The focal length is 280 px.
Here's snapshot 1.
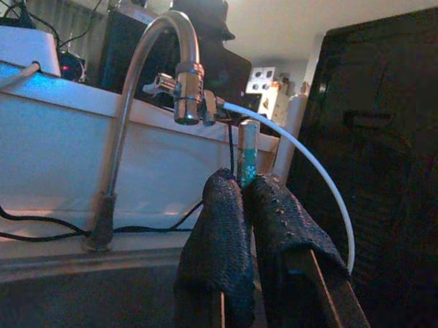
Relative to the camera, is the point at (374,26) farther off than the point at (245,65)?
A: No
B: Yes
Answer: A
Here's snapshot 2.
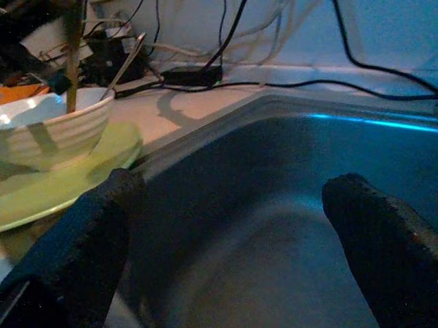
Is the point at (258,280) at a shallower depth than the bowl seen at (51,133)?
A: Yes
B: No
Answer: B
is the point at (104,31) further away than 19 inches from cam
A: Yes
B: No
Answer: A
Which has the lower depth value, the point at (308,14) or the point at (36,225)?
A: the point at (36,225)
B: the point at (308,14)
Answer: A
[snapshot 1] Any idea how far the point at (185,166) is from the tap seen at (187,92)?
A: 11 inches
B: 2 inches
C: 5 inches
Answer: A
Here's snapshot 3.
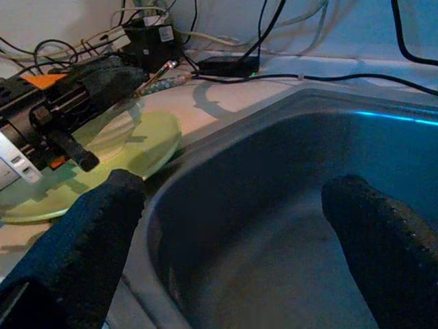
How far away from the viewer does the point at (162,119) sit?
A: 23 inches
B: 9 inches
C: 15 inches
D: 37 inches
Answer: C
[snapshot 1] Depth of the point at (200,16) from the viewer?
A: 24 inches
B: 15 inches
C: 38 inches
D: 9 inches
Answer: A
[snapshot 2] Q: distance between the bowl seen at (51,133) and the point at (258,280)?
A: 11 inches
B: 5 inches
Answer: A
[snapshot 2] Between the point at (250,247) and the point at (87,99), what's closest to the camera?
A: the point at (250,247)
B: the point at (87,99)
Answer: B
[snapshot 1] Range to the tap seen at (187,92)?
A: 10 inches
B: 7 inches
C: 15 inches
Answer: A
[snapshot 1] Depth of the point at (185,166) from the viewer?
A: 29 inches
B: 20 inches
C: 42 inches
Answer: B
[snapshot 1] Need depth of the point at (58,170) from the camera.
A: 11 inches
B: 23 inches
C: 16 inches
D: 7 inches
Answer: C
